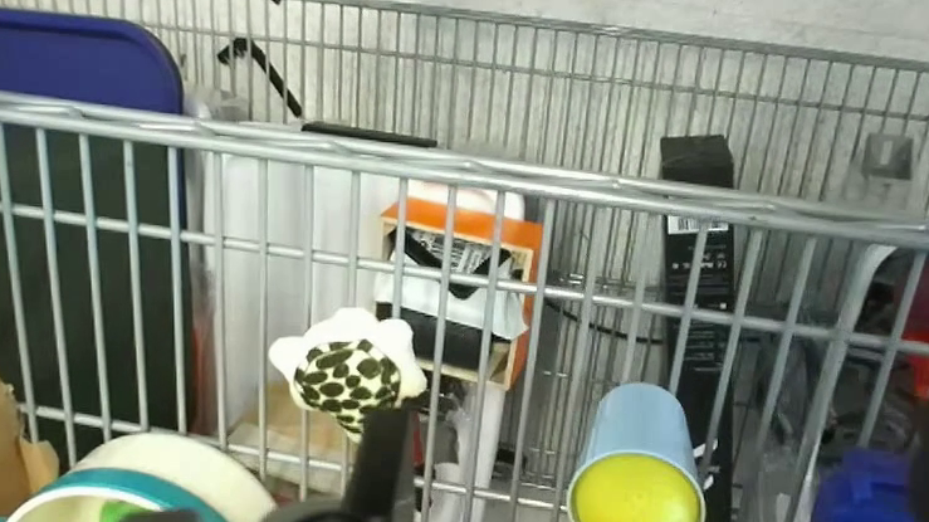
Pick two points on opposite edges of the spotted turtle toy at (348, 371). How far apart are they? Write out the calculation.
Real size ≈ 5.6 cm
Endpoints: (296, 403), (411, 334)
Apparent size = √((411 − 296)² + (403 − 334)²) = 134 px
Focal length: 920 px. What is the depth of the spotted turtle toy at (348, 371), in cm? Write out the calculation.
Distance = focal length × real size / apparent size = 920 × 5.6 / 134 = 38.4 cm
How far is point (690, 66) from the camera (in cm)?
96.2
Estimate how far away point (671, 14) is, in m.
0.98
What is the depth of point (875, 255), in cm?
77.6
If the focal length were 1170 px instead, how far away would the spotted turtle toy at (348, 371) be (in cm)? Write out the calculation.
Distance = focal length × real size / apparent size = 1170 × 5.6 / 134 = 48.9 cm
